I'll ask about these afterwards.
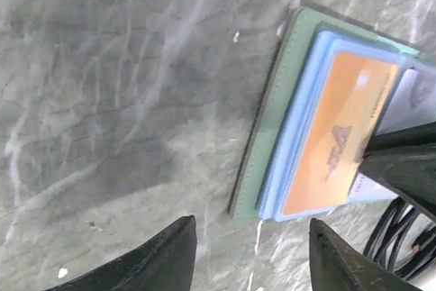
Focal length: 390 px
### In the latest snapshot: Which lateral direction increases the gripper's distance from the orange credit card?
left

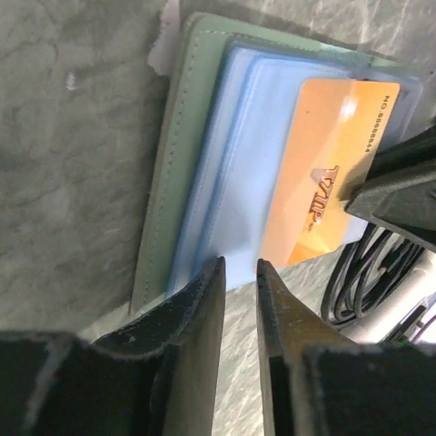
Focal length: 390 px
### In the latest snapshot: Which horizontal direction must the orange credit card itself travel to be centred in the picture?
left

